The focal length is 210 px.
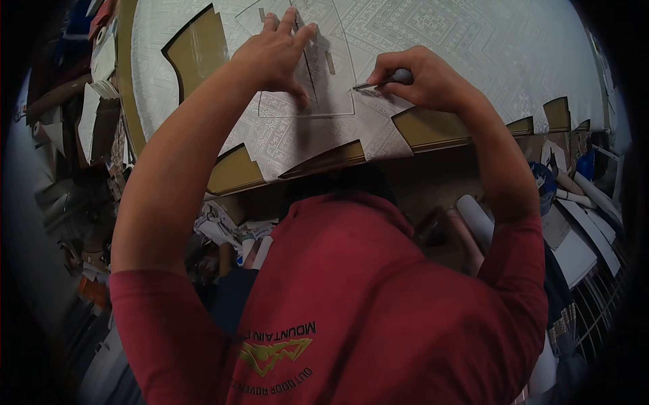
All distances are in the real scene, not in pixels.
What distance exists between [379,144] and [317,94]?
131mm

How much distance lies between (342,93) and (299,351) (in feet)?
1.124

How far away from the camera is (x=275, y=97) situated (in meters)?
0.312

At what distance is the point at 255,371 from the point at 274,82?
0.315 m

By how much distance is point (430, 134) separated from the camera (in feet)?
1.040

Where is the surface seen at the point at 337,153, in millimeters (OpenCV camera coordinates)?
(23, -85, 351)

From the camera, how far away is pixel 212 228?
1.584 m

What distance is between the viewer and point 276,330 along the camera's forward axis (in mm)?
166

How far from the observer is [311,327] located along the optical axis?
162 mm

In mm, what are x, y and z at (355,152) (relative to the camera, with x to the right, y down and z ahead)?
(53, -86, 343)

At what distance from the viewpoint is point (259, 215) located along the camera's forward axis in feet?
5.261

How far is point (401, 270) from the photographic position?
228 millimetres

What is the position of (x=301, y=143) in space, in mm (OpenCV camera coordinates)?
(-39, -100, 346)

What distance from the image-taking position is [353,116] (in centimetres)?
31.5

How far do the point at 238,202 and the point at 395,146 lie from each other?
1480 millimetres

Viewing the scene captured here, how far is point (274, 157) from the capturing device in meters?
0.360

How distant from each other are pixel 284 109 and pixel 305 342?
33.0 centimetres

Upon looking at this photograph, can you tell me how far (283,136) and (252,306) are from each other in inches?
10.76
